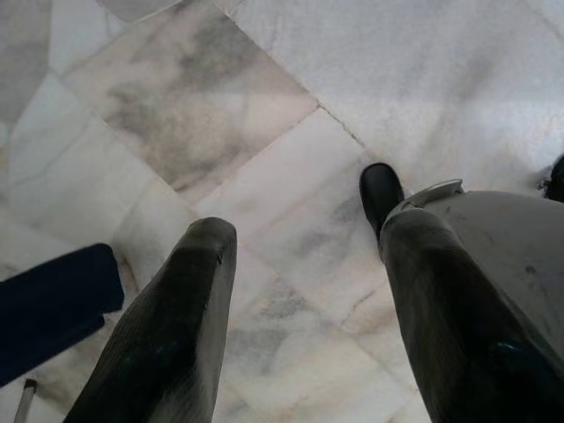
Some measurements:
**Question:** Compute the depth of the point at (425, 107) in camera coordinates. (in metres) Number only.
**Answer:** 0.597

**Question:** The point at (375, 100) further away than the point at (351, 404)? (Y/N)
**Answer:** N

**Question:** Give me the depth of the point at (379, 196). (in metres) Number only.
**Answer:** 0.598

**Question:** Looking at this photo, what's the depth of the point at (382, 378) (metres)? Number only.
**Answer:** 0.685

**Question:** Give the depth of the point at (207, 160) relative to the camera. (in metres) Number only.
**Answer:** 0.669

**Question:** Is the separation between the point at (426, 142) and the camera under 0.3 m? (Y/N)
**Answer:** N

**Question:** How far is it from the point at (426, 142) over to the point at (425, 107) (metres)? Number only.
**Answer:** 0.057

